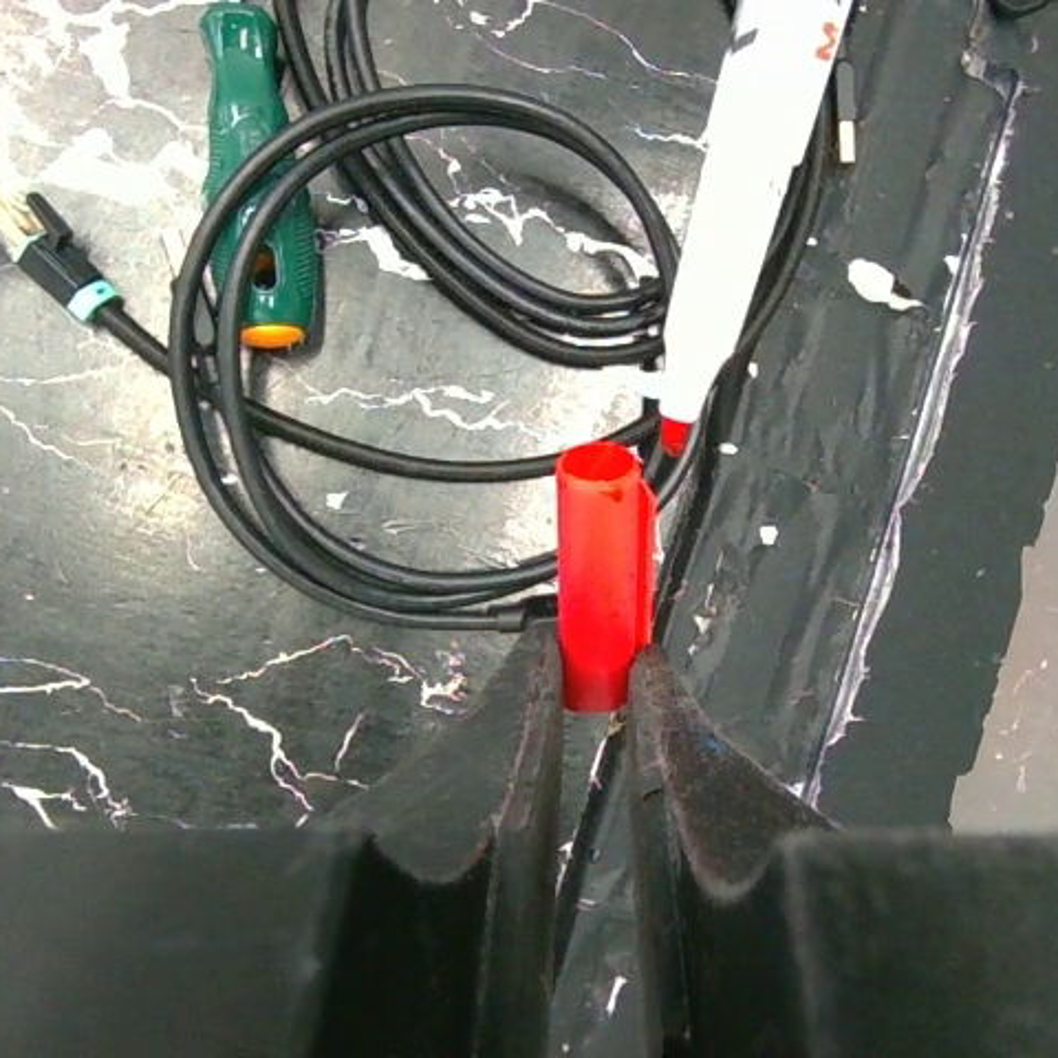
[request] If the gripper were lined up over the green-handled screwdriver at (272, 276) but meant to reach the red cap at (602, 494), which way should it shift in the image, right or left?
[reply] right
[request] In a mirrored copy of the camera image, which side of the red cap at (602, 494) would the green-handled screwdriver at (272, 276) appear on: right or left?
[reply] right
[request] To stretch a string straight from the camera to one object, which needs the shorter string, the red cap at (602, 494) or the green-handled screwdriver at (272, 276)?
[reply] the red cap
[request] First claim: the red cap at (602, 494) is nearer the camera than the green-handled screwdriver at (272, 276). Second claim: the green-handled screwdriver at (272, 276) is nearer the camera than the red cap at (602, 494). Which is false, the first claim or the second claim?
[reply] the second claim
